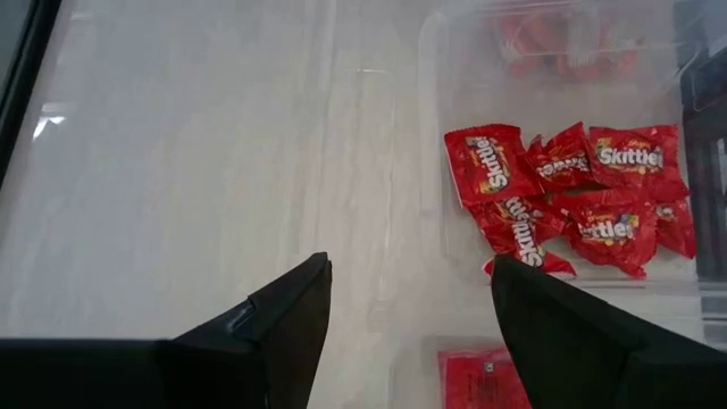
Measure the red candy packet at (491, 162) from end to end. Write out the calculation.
Physical size ≈ 6.5 cm
Edges: (452, 170), (524, 157)
Apparent size = √((524 − 452)² + (170 − 157)²) = 73 px
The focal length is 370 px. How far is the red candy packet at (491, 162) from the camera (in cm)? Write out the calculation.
Distance from the camera = focal length × physical size / apparent size = 370 × 6.5 / 73 = 32.9 cm
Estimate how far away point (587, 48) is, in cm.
37.2
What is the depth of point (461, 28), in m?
0.394
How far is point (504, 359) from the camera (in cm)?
31.1
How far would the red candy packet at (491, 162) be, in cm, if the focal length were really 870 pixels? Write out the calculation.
Distance from the camera = focal length × physical size / apparent size = 870 × 6.5 / 73 = 77.5 cm
